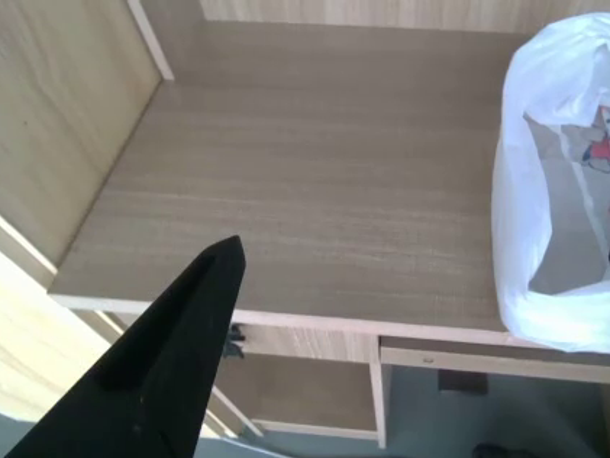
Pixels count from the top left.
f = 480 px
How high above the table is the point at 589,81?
6.3 cm
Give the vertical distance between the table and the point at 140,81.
2.8 cm
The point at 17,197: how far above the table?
7.4 cm
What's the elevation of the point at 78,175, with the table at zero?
3.1 cm
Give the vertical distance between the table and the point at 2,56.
15.6 cm
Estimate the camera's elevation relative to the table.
39.3 cm
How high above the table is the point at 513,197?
11.0 cm
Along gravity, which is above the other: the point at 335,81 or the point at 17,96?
the point at 17,96
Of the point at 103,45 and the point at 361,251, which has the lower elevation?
the point at 361,251
